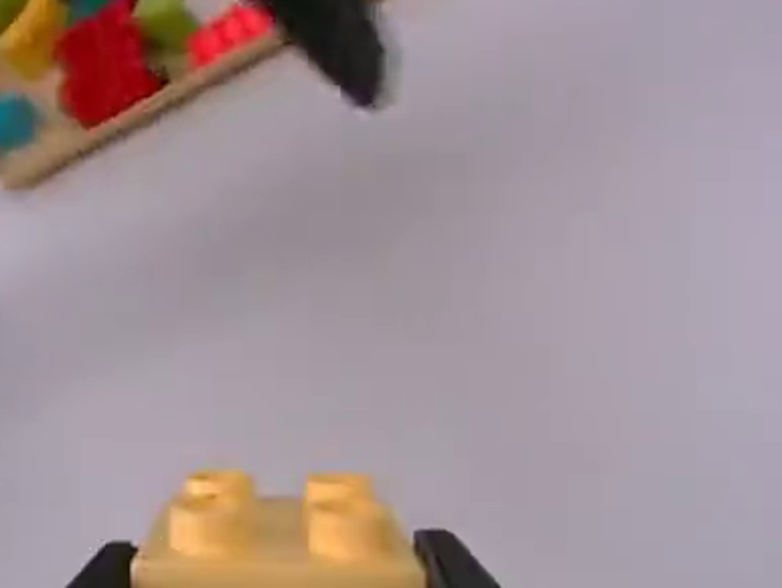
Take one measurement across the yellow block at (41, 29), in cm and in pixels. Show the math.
Physical span ~ 5.4 cm
Edges: (13, 67), (61, 4)
Apparent span = sqrt((61 - 13)**2 + (67 - 4)**2) = 79 px
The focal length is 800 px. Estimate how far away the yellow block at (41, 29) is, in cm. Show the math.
Depth = focal length * physical span / apparent span = 800 * 5.4 / 79 = 54.7 cm
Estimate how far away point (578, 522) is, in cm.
27.8
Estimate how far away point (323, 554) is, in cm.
8.7
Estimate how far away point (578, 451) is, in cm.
28.9
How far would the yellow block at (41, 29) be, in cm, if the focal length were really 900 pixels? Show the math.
Depth = focal length * physical span / apparent span = 900 * 5.4 / 79 = 61.5 cm
